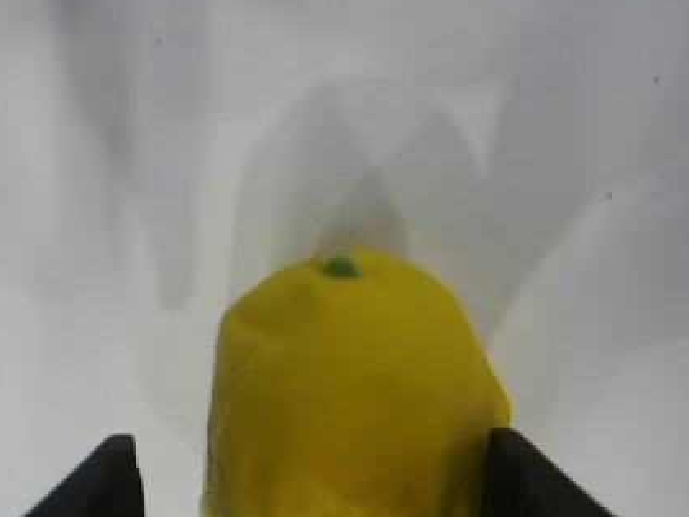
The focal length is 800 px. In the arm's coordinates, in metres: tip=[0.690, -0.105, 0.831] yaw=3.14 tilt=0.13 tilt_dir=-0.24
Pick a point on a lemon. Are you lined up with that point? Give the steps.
Lemon: pixel (343, 466)
Spot straight below the gripper: (305, 488)
Error right in the image: about 0.006 m
Error up in the image: about 0.008 m
Image right, in the arm's axes = (cos(yaw), sin(yaw)) = (cos(3.14), sin(3.14)) = (-1.000, 0.002)
Image up, in the arm's axes = (-sin(yaw), cos(yaw)) = (-0.002, -1.000)
Move = error right * image right + error up * image up = 0.006 * (-1.000, 0.002) + 0.008 * (-0.002, -1.000) = (-0.006, -0.008) m
Goal = tip + move = (0.690, -0.105) + (-0.006, -0.008) = (0.684, -0.113) m
Length of the move = sqrt((-0.006)^2 + (-0.008)^2) = 0.010 m
Lined up (within 0.02 m)? 0.010 < 0.02, so yes
